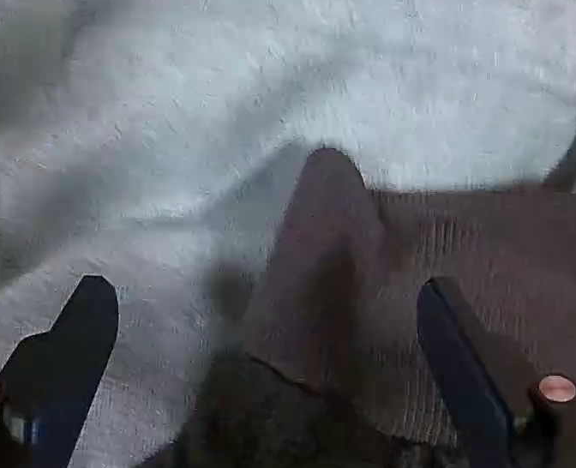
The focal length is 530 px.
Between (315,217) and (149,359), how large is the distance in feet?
0.193

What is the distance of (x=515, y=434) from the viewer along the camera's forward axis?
0.075m

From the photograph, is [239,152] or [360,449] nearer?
[360,449]

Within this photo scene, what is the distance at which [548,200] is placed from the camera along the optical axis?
161 millimetres

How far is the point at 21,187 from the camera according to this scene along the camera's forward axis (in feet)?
0.447

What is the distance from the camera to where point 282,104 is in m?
0.151

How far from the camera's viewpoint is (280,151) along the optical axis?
155 mm

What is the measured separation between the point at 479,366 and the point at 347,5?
4.52 inches

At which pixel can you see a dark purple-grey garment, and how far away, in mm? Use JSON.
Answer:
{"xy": [565, 270], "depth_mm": 144}

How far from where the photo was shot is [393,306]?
0.131 m

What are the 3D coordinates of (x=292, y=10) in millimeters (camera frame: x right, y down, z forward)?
(2, -65, 146)

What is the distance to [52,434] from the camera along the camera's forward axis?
0.075 meters

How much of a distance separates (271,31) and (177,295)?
80 millimetres

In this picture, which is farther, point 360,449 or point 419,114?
point 419,114

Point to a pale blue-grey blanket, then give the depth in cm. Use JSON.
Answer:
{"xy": [93, 38], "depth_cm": 13.1}

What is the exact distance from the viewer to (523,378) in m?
0.084

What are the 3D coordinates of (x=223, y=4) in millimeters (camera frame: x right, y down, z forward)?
(-18, -65, 139)

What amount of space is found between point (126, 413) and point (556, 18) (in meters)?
0.218
